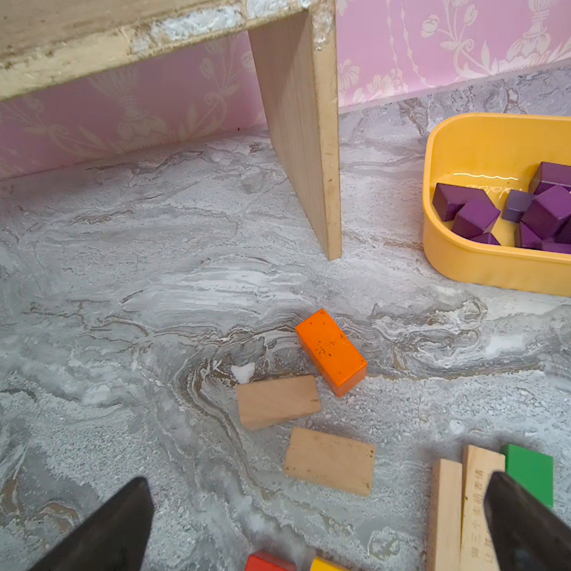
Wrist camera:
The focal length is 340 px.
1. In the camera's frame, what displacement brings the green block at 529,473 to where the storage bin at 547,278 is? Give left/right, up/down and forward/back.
1.7 inches right; 5.0 inches up; 1.9 inches forward
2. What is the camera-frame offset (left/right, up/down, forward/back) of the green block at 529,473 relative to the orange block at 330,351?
5.3 inches right; 2.8 inches down; 1.5 inches back
